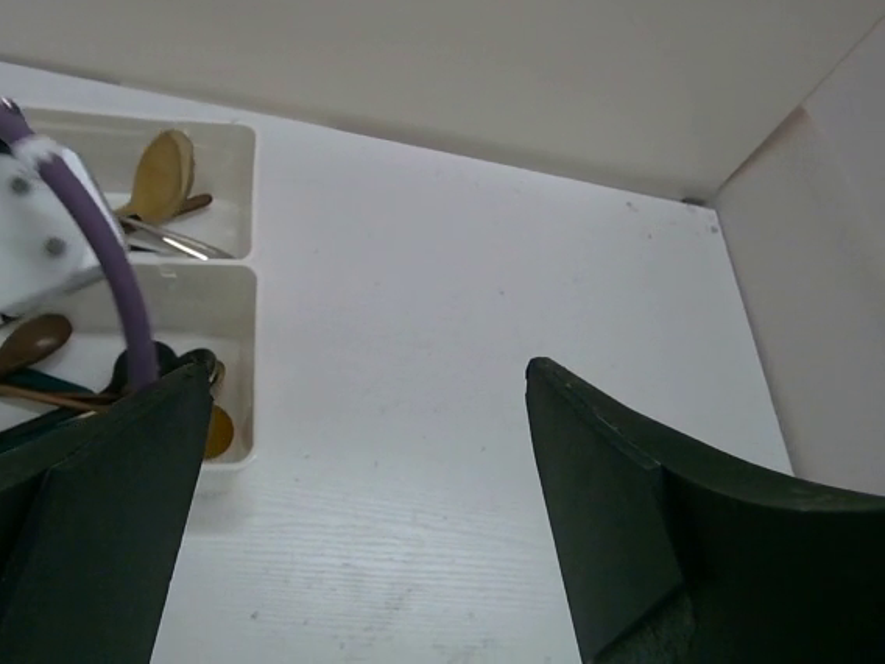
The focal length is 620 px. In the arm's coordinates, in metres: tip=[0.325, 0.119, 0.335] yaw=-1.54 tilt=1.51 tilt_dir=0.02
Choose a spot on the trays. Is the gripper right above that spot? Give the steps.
Trays: at (239, 329)
Going straight down, the gripper lands at: (294, 603)
Gap right in the picture ≈ -0.060 m
Gap up in the picture ≈ 0.184 m
Picture right, in the arm's axes = (cos(yaw), sin(yaw)) = (cos(-1.54), sin(-1.54)) = (0.031, -1.000)
Picture up, in the arm's axes = (-sin(yaw), cos(yaw)) = (1.000, 0.031)
Move = gap right * picture right + gap up * picture up = -0.060 * (0.031, -1.000) + 0.184 * (1.000, 0.031) = (0.182, 0.066) m
New position = tip + move = (0.325, 0.119) + (0.182, 0.066) = (0.507, 0.185) m
Length of the move = sqrt(0.182^2 + 0.066^2) = 0.194 m
Lined up (within 0.02 m)? 0.194 >= 0.02, so no
